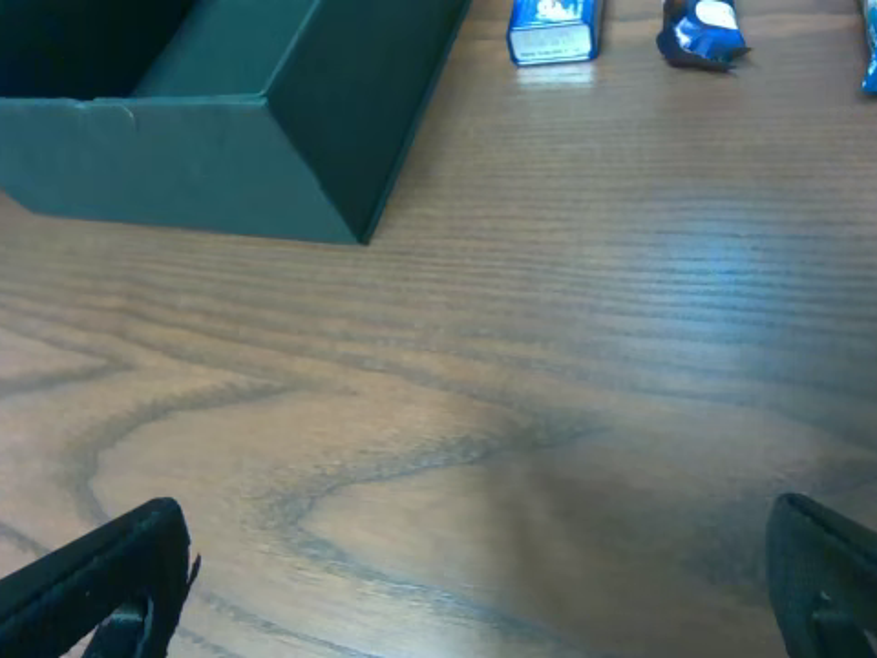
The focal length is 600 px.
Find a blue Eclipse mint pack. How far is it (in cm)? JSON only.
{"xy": [698, 42], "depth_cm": 23.5}
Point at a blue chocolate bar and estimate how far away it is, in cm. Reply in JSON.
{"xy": [552, 35], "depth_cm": 26.3}
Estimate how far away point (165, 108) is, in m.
0.187
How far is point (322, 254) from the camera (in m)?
0.252
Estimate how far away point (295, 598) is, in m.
0.186
